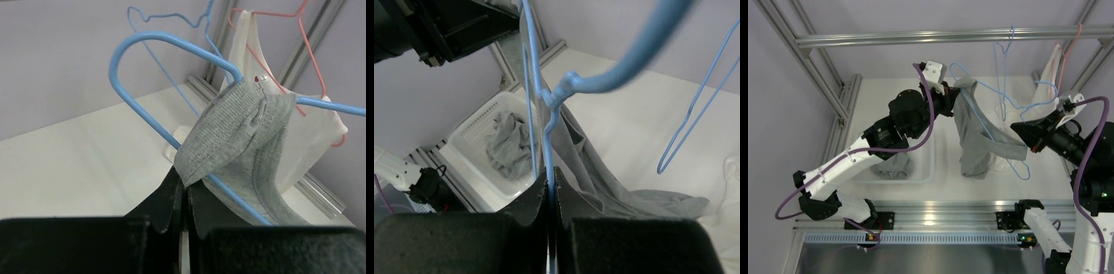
[INFO] distant one of point (x=2, y=62), point (x=236, y=134): Point (x=2, y=62)
[INFO] point (x=199, y=192) camera depth: 10.3 cm
[INFO] point (x=5, y=171) camera range: 61.6 cm
[INFO] point (x=102, y=84) depth: 73.5 cm
[INFO] point (x=3, y=184) depth: 59.4 cm
[INFO] point (x=15, y=121) distance from lens: 65.3 cm
[INFO] true distance point (x=236, y=134) to point (x=5, y=171): 66.8 cm
